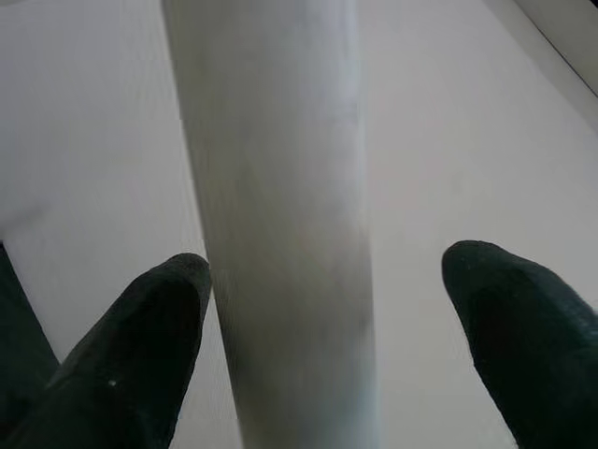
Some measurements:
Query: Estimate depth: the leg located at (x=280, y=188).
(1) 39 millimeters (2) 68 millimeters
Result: (2)
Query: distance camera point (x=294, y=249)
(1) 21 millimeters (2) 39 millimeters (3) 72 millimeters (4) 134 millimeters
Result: (3)
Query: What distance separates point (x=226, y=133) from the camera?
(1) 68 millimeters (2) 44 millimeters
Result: (1)
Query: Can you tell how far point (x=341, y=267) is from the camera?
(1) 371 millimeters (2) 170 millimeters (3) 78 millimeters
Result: (3)
